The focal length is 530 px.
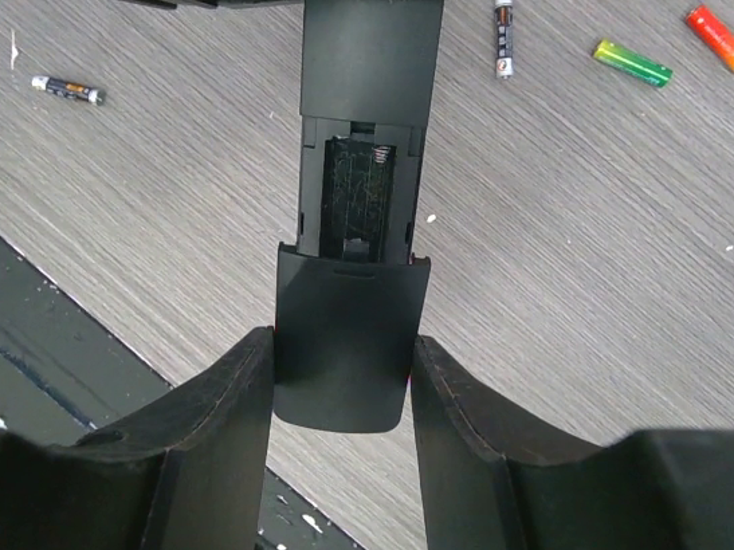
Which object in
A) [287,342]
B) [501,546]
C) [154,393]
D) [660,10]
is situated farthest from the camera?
[154,393]

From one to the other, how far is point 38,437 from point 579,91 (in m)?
0.406

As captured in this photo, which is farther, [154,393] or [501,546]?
[154,393]

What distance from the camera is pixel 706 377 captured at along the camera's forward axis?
0.316 meters

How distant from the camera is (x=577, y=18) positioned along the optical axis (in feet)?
0.973

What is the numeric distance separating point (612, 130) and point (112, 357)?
1.107 feet

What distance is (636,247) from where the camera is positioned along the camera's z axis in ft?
1.016

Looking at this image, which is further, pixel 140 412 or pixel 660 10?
pixel 660 10

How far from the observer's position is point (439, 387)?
0.100 m

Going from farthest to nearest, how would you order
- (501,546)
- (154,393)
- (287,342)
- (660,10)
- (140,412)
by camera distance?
(154,393) > (660,10) > (287,342) > (140,412) > (501,546)

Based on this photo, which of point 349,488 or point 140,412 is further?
point 349,488

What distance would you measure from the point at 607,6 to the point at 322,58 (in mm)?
234

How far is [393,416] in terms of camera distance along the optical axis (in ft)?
0.467

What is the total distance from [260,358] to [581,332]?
25.2 cm

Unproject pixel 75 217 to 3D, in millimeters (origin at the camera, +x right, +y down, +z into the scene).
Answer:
(-186, -36, 328)

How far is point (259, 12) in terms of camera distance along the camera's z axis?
306 mm

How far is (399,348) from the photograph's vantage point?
0.134m

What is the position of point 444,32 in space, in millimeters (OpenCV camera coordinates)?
(44, -139, 302)

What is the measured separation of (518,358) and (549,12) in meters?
0.200

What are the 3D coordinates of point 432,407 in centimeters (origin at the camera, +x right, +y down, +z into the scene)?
(1.2, 2.5, 10.0)

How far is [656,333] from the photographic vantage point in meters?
0.315

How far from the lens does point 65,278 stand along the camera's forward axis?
1.092 feet

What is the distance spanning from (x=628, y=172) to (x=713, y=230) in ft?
0.194
